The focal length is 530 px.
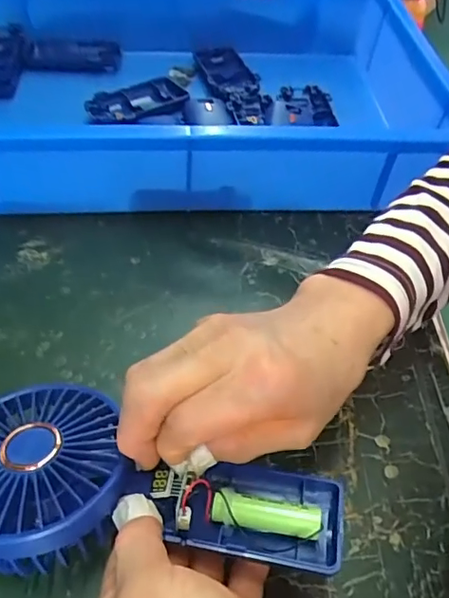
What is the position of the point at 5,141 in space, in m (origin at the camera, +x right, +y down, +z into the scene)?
(-0.142, -0.102, 0.351)

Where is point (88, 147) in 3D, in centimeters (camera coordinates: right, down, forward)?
(-9.0, -10.0, 35.9)

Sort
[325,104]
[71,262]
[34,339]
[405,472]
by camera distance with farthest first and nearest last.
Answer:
1. [325,104]
2. [71,262]
3. [34,339]
4. [405,472]

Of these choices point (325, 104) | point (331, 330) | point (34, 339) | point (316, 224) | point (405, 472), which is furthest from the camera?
point (325, 104)

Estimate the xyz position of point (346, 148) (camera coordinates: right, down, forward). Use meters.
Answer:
(0.085, -0.106, 0.382)

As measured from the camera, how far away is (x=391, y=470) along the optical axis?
11.80 inches

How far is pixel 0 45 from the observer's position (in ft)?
1.737

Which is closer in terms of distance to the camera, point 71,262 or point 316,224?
point 71,262

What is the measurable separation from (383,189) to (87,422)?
293mm

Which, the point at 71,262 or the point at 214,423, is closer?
the point at 214,423

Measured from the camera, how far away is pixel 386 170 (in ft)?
1.331

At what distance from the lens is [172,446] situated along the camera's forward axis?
0.223 m

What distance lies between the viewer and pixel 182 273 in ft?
1.279

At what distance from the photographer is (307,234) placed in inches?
16.82

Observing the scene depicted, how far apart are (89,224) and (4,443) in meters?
0.219

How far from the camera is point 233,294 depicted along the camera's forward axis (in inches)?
14.93

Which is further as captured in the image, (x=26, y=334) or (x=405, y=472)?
(x=26, y=334)

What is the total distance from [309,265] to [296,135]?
92 mm

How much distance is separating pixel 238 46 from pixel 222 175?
10.18 inches

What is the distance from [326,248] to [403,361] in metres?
0.110

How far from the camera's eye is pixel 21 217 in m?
0.411

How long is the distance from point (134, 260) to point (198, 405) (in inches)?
7.83

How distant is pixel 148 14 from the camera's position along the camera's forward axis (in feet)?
1.856
